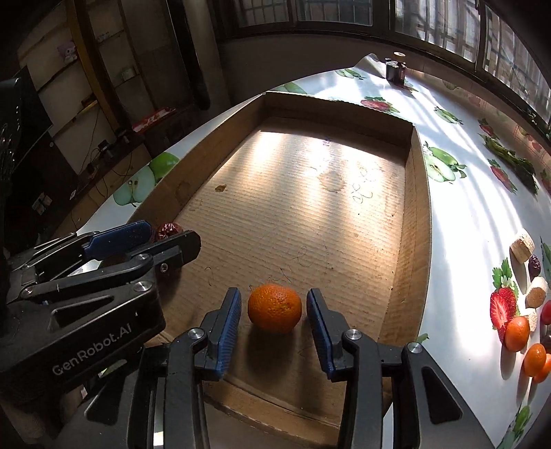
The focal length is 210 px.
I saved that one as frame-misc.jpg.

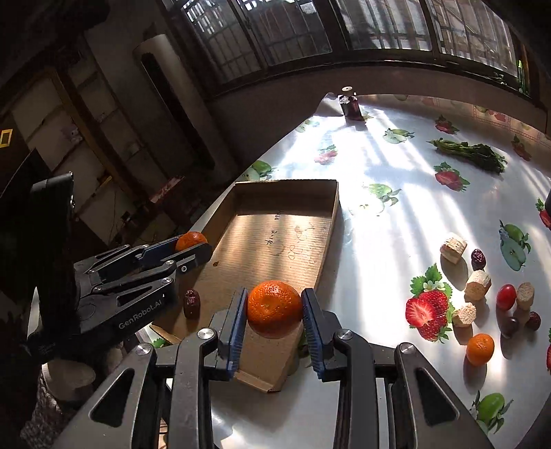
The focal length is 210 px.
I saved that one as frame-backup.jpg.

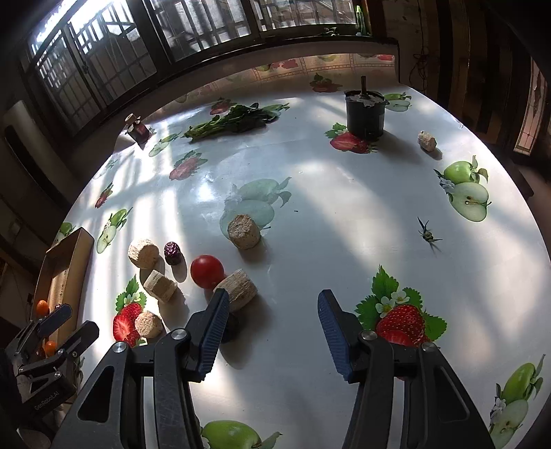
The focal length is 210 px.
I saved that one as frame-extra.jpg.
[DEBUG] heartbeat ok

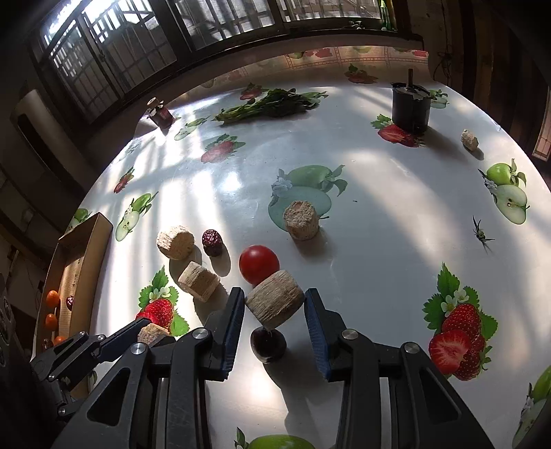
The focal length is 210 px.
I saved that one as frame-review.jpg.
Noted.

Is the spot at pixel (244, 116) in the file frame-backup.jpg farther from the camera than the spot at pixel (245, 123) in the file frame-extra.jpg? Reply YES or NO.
YES
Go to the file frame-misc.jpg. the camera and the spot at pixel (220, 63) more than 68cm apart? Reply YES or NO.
YES
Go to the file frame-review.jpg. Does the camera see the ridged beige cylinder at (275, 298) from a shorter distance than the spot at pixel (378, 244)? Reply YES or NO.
YES
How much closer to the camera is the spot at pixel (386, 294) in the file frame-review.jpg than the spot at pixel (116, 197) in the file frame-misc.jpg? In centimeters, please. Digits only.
6.2
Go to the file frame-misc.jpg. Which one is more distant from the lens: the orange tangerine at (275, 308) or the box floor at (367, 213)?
box floor
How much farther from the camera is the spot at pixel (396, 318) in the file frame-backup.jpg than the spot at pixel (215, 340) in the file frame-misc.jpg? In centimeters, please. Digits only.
11.8
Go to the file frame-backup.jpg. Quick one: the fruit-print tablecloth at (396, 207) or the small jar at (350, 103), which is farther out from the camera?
small jar
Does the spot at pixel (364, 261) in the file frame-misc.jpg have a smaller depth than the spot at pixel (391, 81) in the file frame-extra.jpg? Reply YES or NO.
YES
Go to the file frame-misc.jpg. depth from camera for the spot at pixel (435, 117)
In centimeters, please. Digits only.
27.3
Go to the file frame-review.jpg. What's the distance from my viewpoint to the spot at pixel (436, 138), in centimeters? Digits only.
20.2
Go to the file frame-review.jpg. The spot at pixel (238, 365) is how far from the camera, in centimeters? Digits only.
13.4
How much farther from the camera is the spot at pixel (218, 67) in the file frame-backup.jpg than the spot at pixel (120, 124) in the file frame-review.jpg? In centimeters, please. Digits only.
38.2
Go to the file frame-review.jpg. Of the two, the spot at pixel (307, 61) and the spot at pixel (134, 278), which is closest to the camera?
spot at pixel (134, 278)
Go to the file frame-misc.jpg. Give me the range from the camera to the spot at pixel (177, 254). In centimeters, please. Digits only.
10.1
